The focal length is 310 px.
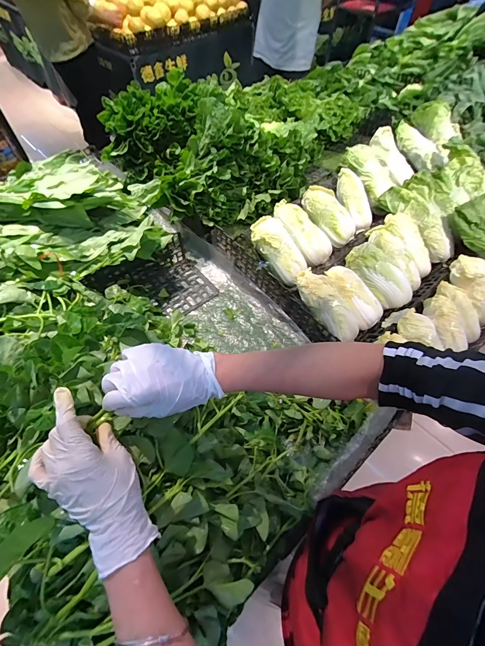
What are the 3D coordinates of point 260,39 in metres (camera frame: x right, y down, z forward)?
(0.122, -1.907, 2.100)

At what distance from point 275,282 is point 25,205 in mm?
672

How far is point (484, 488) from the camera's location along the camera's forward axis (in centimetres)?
25.3

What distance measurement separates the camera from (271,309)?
0.872 meters

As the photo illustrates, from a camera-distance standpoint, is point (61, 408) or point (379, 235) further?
point (379, 235)

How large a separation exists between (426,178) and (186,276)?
0.753 metres

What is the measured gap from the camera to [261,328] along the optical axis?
86.0 centimetres

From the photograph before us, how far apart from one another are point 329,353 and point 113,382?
0.819 feet

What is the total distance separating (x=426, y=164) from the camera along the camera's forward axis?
44.91 inches

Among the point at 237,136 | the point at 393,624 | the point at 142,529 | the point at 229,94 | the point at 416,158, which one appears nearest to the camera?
the point at 393,624

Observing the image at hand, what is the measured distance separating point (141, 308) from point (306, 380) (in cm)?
56.8

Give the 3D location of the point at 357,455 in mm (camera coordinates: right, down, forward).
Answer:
(226, 262, 618)

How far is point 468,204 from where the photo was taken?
0.836 metres

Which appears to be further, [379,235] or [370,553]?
[379,235]

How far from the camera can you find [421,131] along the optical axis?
1.173m

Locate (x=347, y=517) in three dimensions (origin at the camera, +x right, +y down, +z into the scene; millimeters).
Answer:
(163, 303, 487)

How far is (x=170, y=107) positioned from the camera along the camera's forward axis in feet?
3.397

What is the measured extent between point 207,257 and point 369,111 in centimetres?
95.4

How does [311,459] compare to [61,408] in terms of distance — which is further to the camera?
[311,459]

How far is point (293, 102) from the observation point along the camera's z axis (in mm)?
1322

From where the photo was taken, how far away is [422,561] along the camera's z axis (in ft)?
0.864

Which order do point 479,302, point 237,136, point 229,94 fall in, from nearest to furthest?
point 479,302
point 237,136
point 229,94

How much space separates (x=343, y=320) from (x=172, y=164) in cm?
79.1
